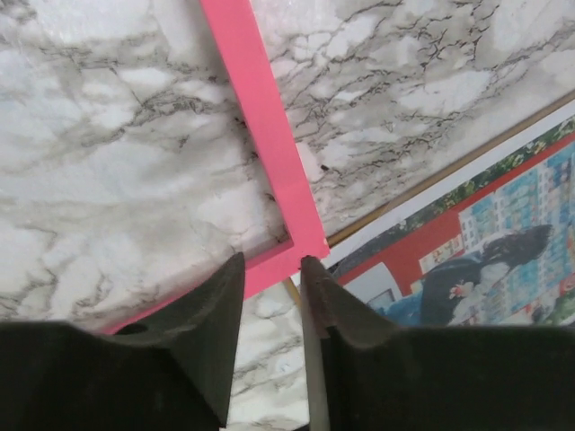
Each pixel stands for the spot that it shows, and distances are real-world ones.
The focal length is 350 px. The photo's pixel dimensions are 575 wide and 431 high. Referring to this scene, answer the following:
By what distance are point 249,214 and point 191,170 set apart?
4.5cm

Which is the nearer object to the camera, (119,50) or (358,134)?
(119,50)

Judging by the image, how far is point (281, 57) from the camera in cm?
18.9

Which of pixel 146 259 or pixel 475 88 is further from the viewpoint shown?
pixel 475 88

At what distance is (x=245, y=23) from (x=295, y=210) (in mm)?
103

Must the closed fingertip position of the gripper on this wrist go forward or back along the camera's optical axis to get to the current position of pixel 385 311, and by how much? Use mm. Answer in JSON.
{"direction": "back", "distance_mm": 63}

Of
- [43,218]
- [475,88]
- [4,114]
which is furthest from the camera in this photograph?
[475,88]

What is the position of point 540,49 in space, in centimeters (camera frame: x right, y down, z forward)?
(18.0, -12.3, 25.1)

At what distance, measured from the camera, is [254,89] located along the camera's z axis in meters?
0.181

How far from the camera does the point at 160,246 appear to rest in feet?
0.686

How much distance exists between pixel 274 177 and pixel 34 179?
121mm

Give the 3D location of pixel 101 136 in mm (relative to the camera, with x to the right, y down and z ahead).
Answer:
(-94, -41, 174)

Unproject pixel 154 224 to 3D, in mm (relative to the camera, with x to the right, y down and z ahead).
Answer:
(-78, 2, 202)

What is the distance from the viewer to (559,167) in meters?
0.306

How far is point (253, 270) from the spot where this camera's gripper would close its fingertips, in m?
0.078

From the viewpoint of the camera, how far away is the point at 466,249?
0.305m

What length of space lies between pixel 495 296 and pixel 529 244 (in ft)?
0.200

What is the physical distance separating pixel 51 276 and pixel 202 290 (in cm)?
12.9

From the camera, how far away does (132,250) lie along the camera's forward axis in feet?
0.669

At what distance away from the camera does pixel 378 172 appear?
0.800 feet

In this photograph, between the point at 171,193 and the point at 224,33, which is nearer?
the point at 224,33

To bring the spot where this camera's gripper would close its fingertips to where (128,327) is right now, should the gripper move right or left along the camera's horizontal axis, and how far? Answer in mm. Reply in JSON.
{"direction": "left", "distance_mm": 30}

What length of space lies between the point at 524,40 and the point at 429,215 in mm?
137

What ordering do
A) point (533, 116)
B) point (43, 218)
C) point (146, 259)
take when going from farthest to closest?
point (533, 116) → point (146, 259) → point (43, 218)

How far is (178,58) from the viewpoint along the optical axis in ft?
0.564

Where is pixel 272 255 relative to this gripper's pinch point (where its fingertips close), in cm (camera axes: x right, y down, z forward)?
(-0.5, 0.4, 7.7)

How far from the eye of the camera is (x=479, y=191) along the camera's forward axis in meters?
0.282
